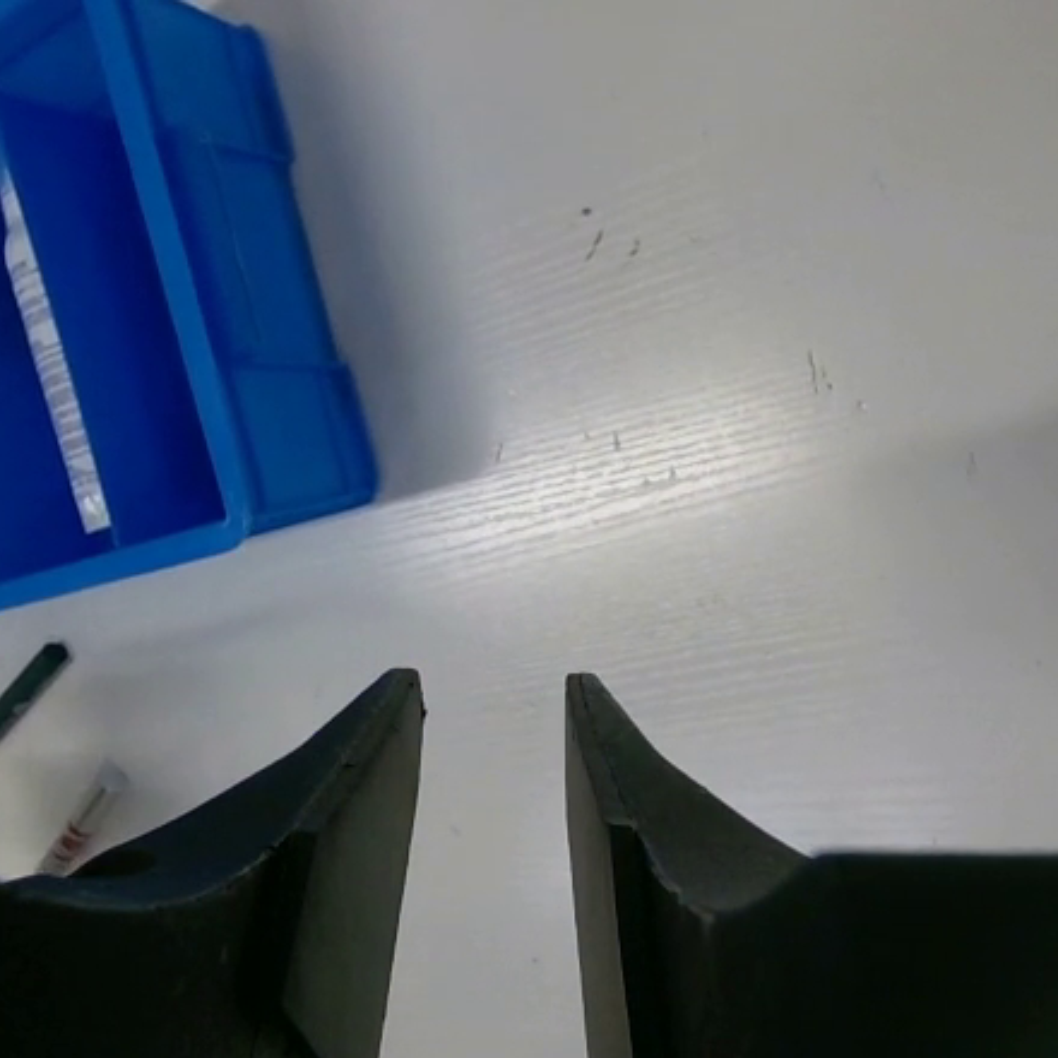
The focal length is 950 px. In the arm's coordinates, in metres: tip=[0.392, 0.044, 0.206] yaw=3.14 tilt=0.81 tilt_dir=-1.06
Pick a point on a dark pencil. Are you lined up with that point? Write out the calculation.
Dark pencil: at (49, 662)
Spot straight below the gripper: (775, 535)
Error right in the picture ≈ -0.364 m
Error up in the picture ≈ -0.091 m
Picture right, in the arm's axes = (cos(yaw), sin(yaw)) = (cos(3.14), sin(3.14)) = (-1.000, 0.002)
Picture up, in the arm's axes = (-sin(yaw), cos(yaw)) = (-0.002, -1.000)
Move = error right × picture right + error up × picture up = -0.364 × (-1.000, 0.002) + (-0.091) × (-0.002, -1.000) = (0.364, 0.090) m
Goal = tip + move = (0.392, 0.044) + (0.364, 0.090) = (0.756, 0.134) m
Distance to move = √(0.364² + 0.090²) = 0.375 m
Lined up (within 0.02 m)? 0.375 ≥ 0.02, so no
